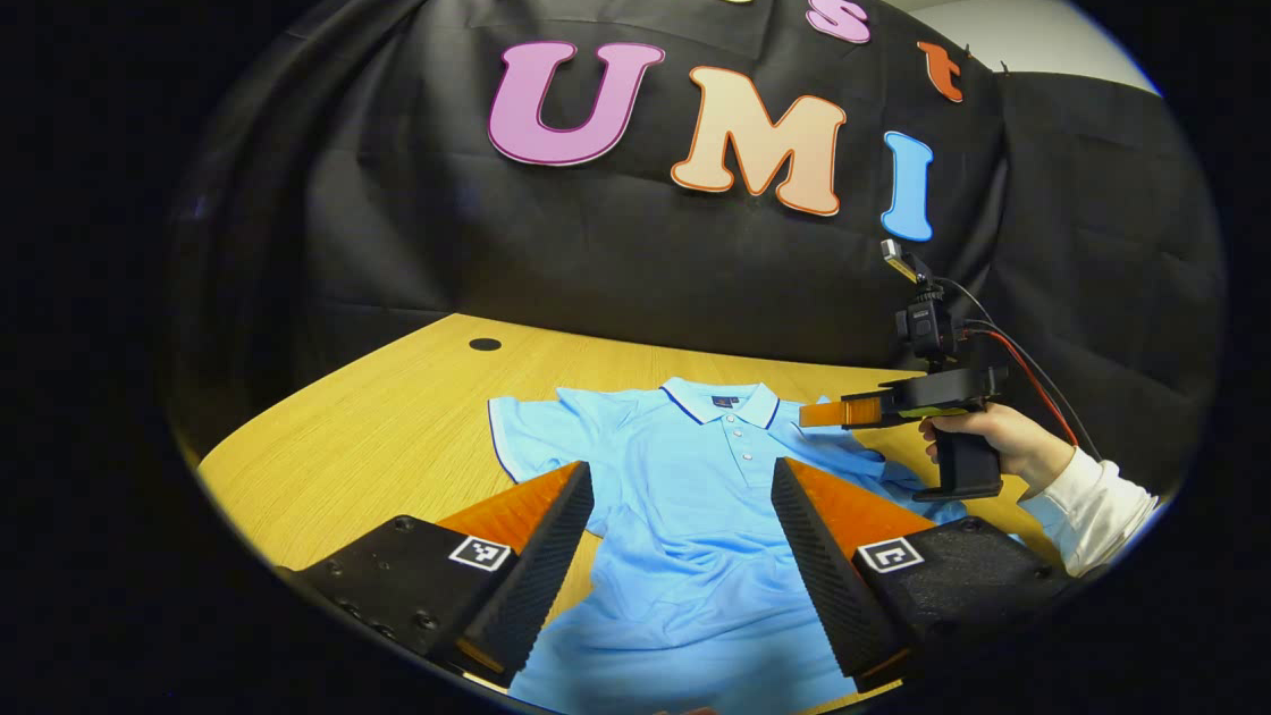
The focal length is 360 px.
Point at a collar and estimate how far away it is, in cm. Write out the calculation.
Location: (757, 410)
Edges: (672, 399), (779, 406)
Size in the image = √((779 − 672)² + (406 − 399)²) = 107 px
Actual size ≈ 14.3 cm
Depth = focal length × actual size / size in the image = 360 × 14.3 / 107 = 48.1 cm
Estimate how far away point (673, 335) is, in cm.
67.5
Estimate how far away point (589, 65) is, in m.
0.520
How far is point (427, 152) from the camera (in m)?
0.513
